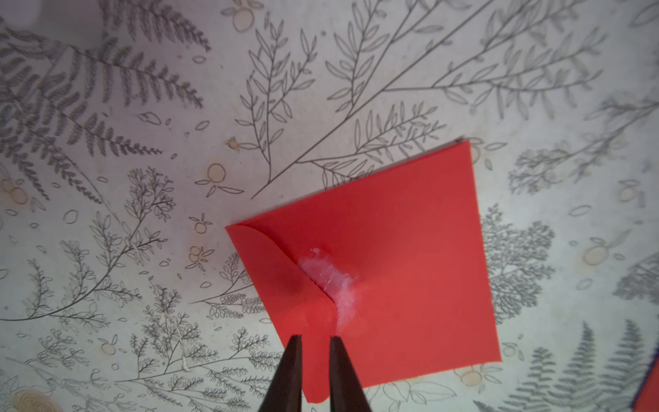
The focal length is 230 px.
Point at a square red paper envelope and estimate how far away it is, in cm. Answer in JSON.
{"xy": [383, 238], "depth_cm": 10.2}
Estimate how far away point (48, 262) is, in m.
0.122
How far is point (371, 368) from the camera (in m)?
0.126
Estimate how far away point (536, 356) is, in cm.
11.6
